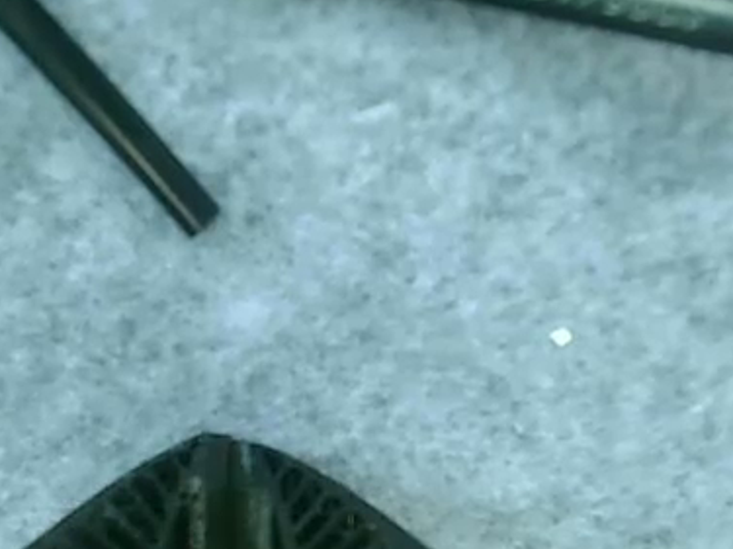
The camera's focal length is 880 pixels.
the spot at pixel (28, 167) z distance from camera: 3.8 in
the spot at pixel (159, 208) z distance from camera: 3.9 in
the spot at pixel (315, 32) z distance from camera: 3.6 in
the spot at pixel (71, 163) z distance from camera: 3.8 in
